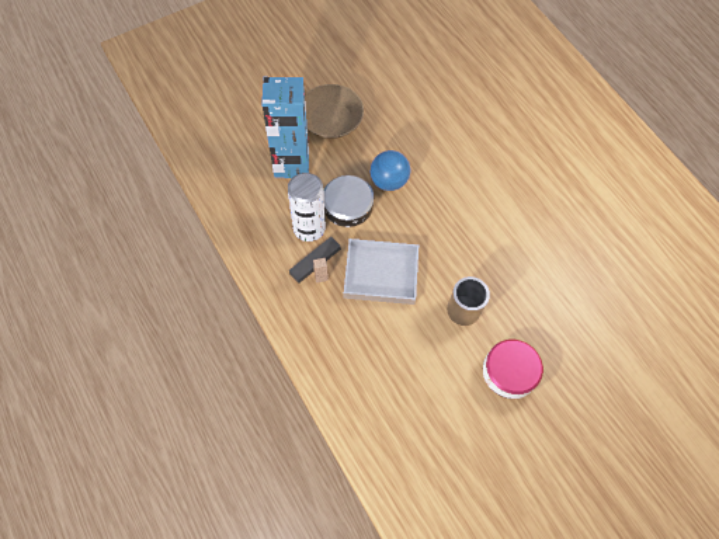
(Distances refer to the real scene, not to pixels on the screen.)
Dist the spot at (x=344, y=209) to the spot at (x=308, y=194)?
0.117 m.

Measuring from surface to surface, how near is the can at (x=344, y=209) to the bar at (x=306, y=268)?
0.028 m.

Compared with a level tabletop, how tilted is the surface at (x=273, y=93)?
0 deg.

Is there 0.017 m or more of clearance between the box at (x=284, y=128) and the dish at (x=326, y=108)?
Yes.

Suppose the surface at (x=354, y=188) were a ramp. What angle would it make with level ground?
0 deg.

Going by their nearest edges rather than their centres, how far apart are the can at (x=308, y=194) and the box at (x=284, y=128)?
0.071 m.

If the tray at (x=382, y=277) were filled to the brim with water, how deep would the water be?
0.019 m.

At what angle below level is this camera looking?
66 deg.

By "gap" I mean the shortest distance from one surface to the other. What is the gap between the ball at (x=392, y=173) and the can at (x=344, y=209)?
0.010 m.

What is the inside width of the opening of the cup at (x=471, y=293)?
0.046 m.

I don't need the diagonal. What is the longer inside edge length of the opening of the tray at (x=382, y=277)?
0.107 m.

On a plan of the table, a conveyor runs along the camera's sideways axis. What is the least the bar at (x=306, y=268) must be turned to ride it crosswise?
44 deg.

